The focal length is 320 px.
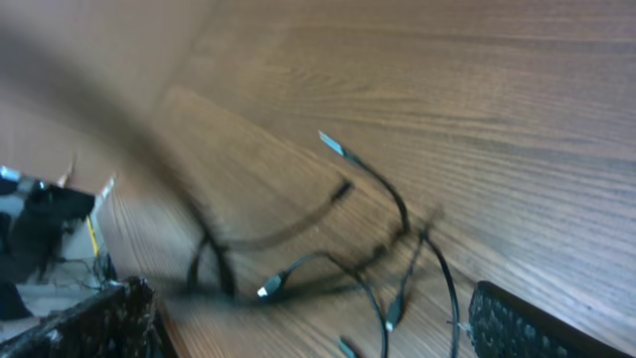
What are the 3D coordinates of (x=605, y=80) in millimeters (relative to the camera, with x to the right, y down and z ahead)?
(258, -86, 283)

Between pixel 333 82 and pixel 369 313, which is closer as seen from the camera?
pixel 369 313

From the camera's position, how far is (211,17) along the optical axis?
902 millimetres

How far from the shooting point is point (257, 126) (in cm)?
57.2

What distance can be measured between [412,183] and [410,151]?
0.130ft

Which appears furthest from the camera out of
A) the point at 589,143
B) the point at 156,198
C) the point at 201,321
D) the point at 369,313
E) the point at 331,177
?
the point at 156,198

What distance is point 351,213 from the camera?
39.1 centimetres

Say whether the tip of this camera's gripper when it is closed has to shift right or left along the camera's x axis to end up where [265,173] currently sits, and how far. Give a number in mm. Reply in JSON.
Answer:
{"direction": "left", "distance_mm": 78}

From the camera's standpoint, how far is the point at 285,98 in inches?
21.79

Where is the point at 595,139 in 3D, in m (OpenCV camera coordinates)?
(0.239, -0.032, 0.272)

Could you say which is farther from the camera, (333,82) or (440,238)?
(333,82)

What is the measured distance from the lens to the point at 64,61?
2.421 feet

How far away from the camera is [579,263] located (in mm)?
250

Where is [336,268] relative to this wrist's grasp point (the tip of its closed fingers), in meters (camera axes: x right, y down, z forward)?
(0.025, 0.072, 0.281)

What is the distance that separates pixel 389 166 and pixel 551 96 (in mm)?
171

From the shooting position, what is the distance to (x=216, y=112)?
68.0 centimetres

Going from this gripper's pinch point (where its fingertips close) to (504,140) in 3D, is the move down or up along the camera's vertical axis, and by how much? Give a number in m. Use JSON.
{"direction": "up", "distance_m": 0.071}

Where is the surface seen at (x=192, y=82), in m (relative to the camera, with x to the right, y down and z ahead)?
(-0.311, -0.241, 0.813)

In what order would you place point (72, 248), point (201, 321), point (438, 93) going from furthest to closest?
1. point (72, 248)
2. point (201, 321)
3. point (438, 93)

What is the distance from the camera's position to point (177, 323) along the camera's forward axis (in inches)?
20.15

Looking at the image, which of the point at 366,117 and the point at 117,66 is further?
the point at 117,66

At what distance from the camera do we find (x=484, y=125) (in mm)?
333

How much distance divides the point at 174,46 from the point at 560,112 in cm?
90.4

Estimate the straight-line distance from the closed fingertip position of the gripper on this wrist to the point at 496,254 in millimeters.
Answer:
252

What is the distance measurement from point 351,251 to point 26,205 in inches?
156.24

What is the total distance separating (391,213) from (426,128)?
0.11 m

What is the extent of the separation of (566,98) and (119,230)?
33.76 inches
